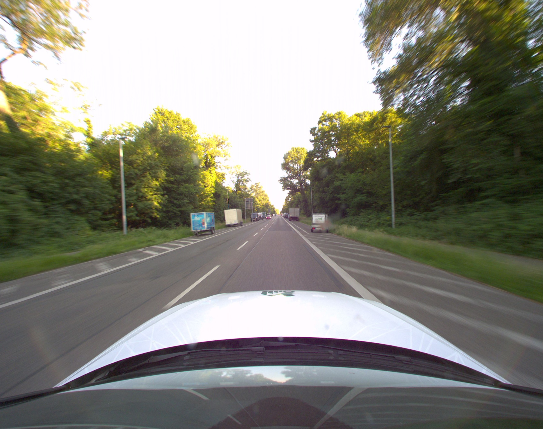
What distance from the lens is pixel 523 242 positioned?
7.75 meters

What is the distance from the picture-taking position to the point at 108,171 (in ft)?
68.3

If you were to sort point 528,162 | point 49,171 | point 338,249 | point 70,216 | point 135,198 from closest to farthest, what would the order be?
point 338,249, point 528,162, point 49,171, point 70,216, point 135,198

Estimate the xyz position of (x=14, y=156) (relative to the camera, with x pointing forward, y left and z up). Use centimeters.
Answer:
(1218, 1566, 336)

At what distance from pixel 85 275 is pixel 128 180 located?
1875cm

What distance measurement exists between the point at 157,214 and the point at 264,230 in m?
12.8

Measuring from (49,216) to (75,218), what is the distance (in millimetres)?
1295

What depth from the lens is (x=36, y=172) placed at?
12786mm

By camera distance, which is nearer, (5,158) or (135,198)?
(5,158)

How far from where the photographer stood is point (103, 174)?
1997cm

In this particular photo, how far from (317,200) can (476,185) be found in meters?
31.2

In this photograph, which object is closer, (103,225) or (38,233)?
(38,233)

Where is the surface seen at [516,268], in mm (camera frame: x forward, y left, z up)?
(4522, -5366, -1221)

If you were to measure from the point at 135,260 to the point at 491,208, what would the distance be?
16137 mm

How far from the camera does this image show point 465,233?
9.75m

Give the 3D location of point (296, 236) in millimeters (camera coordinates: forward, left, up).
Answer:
(14615, -1503, -1649)

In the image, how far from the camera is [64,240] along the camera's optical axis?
12.2 m

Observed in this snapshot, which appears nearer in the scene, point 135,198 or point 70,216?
point 70,216

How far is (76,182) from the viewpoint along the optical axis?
15.5 meters

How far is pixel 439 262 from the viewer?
6.07 m

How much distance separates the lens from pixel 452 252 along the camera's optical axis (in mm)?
6245

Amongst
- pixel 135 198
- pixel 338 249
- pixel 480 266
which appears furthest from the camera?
pixel 135 198

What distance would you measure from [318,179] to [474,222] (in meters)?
28.7
